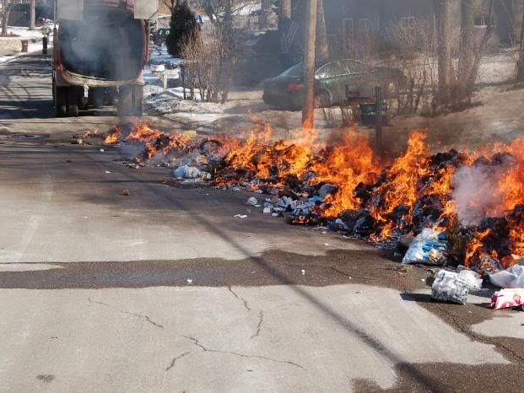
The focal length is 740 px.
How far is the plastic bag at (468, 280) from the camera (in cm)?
705.7
